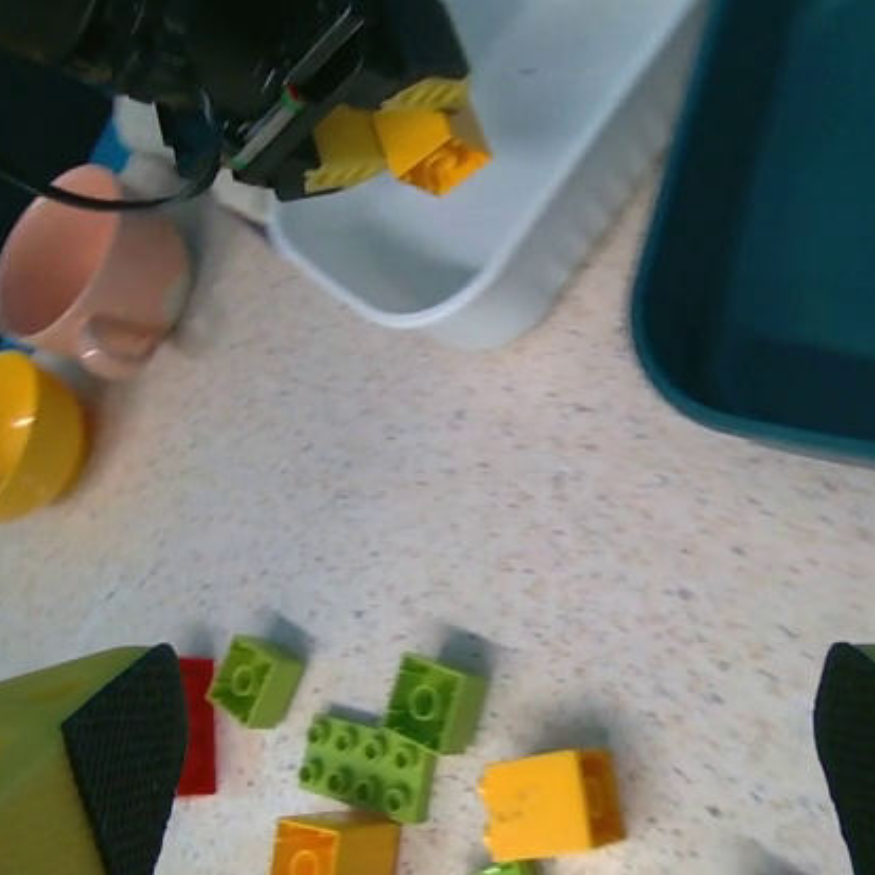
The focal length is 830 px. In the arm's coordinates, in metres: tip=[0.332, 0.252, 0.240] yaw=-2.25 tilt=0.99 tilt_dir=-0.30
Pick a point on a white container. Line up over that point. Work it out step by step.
White container: pixel (569, 34)
Spot straight below the gripper: (835, 730)
Offset right in the image ≈ -0.075 m
Offset up in the image ≈ 0.344 m
Image right, in the arm's axes = (cos(yaw), sin(yaw)) = (cos(-2.25), sin(-2.25)) = (-0.628, -0.778)
Image up, in the arm's axes = (-sin(yaw), cos(yaw)) = (0.778, -0.628)
Move = offset right * image right + offset up * image up = -0.075 * (-0.628, -0.778) + 0.344 * (0.778, -0.628) = (0.315, -0.158) m
New position = tip + move = (0.332, 0.252) + (0.315, -0.158) = (0.647, 0.094) m
Length of the move = sqrt(0.315^2 + (-0.158)^2) = 0.352 m
Lined up before moving (within 0.02 m)? 0.352 >= 0.02, so no
